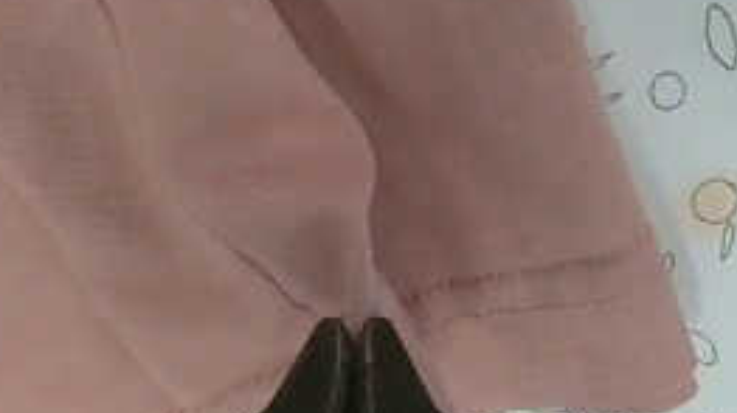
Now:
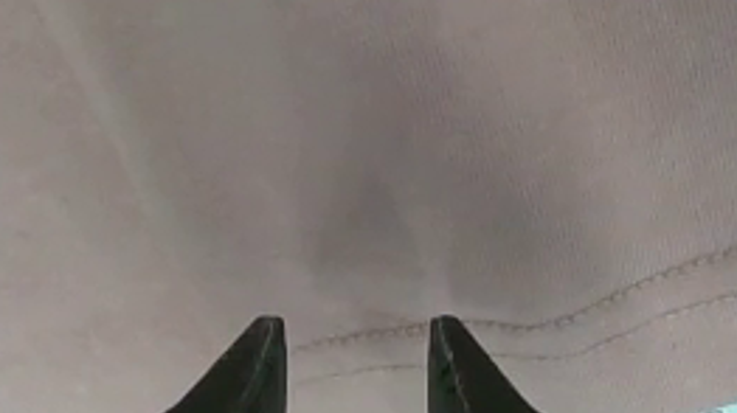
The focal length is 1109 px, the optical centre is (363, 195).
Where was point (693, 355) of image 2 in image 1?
out of view
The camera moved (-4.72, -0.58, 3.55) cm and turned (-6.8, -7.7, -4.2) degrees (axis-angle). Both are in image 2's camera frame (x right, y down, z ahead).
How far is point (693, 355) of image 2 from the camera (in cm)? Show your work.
Same point in image 1: out of view, so can't triangulate
Depth by eye ≈ 17.4 cm
